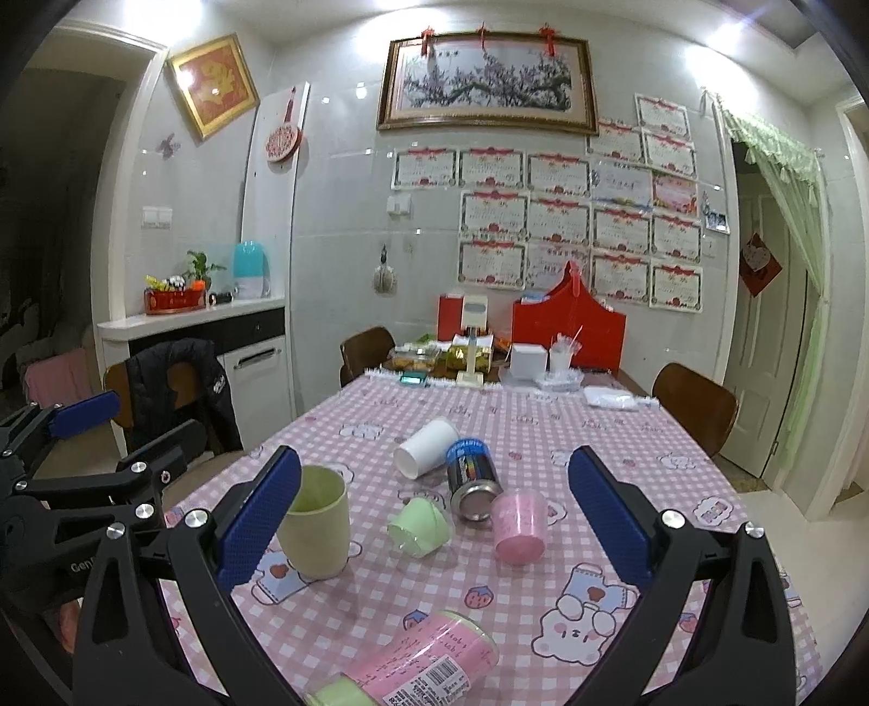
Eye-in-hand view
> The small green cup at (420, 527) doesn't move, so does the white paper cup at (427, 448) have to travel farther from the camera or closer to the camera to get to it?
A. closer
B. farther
A
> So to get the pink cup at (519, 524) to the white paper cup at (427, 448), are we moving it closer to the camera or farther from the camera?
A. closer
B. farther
B
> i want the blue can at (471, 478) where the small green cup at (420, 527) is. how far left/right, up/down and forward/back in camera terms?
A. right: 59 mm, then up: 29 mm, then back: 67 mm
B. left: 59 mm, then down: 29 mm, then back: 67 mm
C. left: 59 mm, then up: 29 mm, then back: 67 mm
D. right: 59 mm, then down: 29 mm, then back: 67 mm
B
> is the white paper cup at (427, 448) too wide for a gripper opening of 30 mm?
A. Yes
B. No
A
